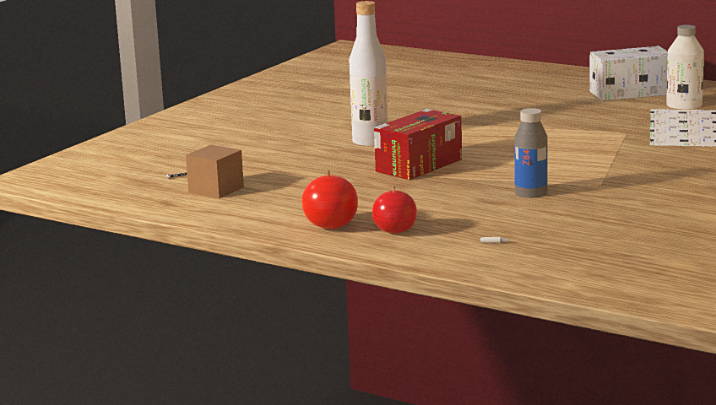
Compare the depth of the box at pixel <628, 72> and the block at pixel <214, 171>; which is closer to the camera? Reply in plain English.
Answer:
Should be the block.
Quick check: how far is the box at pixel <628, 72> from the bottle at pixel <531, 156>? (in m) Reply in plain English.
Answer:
Roughly 0.56 meters in a straight line.
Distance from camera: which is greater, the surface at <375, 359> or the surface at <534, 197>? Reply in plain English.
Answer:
The surface at <375, 359> is further away.
